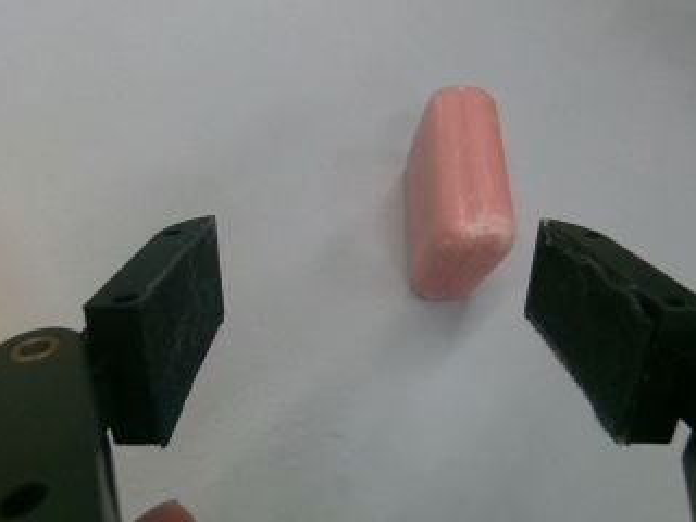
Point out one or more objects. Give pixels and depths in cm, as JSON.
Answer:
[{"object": "pink block", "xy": [457, 192], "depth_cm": 16.7}]

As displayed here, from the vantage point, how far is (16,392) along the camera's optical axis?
2.46 inches

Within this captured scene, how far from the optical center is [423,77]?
0.269 meters

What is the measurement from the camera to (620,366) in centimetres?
7.8

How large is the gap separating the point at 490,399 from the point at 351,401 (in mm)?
56

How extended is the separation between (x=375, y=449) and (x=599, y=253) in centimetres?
11.9

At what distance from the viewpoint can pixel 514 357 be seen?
0.650ft

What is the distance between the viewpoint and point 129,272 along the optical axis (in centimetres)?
8.1

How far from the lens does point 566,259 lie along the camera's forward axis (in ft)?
0.304

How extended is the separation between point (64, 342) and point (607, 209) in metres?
0.247

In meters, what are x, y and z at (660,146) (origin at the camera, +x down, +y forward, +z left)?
(-0.064, 0.264, -0.176)

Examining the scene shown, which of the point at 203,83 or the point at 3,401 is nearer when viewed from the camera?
the point at 3,401

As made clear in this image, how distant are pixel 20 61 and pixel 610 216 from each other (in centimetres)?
31.4

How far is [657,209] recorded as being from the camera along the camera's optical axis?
24.4 centimetres

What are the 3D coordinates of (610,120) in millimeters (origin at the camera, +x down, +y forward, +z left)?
(-80, 269, -150)

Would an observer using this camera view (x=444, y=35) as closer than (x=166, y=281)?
No

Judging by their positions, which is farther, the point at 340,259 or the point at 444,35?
the point at 444,35

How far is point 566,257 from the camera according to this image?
0.093 metres
